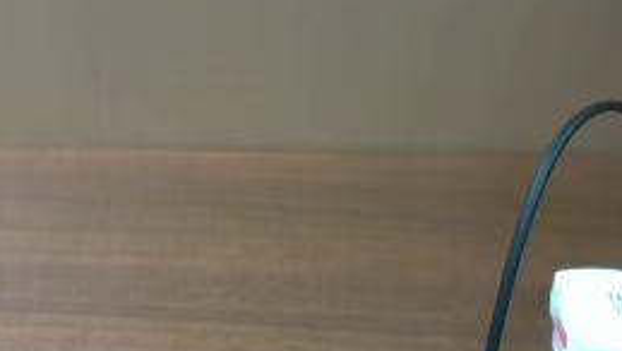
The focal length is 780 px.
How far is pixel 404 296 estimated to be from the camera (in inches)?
17.81

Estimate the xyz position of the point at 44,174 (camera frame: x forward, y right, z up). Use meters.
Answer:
(0.604, -0.211, 0.001)

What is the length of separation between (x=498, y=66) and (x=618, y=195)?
133mm

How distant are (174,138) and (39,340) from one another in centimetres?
26.7

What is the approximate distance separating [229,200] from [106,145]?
15.1 cm

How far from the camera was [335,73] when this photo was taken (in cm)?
62.1

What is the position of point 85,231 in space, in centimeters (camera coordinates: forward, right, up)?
(52.0, -15.3, -3.8)

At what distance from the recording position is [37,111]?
2.114 feet

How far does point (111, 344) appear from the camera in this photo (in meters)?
0.411

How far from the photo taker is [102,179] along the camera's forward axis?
59.5 cm

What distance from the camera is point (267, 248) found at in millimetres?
500

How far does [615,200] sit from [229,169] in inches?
11.23

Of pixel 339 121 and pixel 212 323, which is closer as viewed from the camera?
pixel 212 323

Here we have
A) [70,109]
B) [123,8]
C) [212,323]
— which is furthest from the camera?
[70,109]

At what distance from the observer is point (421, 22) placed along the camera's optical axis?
0.601 m

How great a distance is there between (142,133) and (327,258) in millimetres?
236

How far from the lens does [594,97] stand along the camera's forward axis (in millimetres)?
623

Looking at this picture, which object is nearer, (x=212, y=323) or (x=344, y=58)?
(x=212, y=323)

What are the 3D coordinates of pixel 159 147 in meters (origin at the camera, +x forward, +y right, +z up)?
(0.648, -0.128, 0.023)

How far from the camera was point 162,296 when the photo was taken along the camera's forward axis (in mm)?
452

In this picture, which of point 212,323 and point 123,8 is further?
point 123,8

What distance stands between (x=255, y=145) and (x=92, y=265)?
8.21 inches

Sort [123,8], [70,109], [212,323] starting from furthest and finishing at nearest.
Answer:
[70,109]
[123,8]
[212,323]
